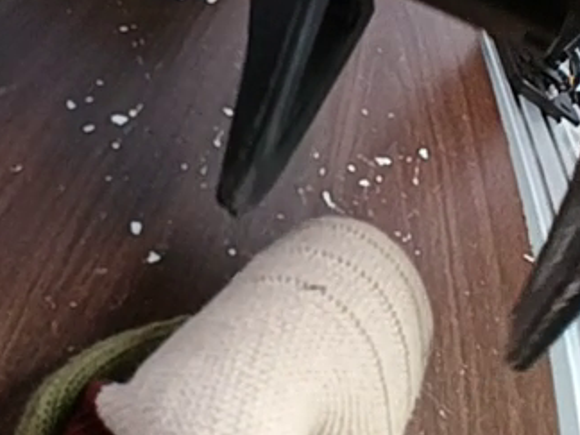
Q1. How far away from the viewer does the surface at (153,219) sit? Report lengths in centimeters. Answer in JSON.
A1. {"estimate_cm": 15.9}

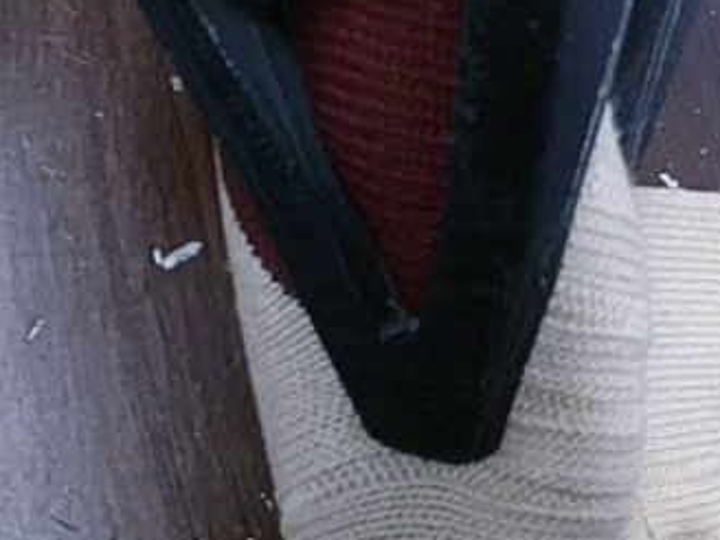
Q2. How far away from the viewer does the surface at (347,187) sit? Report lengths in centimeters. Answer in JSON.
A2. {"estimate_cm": 7.8}

